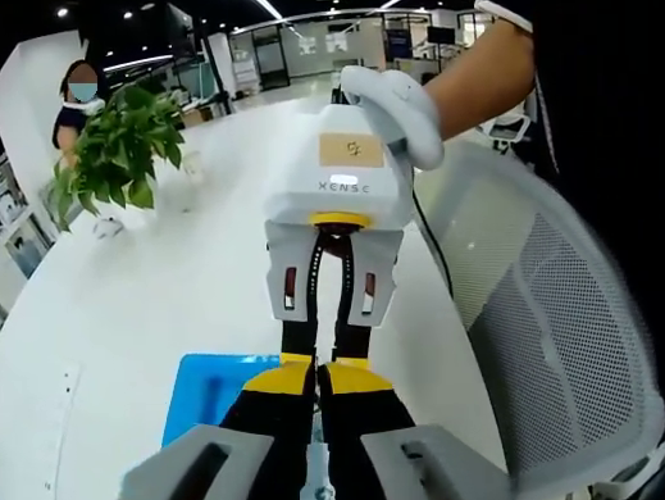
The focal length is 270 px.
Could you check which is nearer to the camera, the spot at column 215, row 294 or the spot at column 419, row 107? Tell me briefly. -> The spot at column 419, row 107 is nearer the lens.
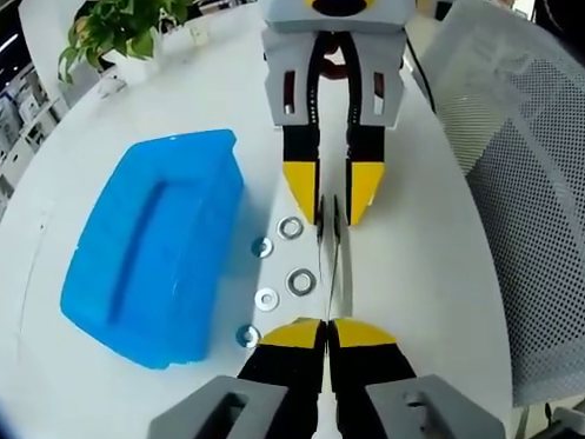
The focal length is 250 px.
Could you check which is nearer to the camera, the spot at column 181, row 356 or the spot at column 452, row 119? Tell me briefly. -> The spot at column 181, row 356 is nearer the lens.
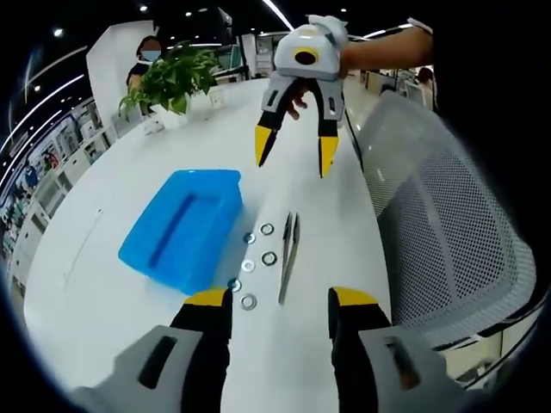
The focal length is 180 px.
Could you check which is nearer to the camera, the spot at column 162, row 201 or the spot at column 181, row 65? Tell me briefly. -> The spot at column 162, row 201 is nearer the lens.
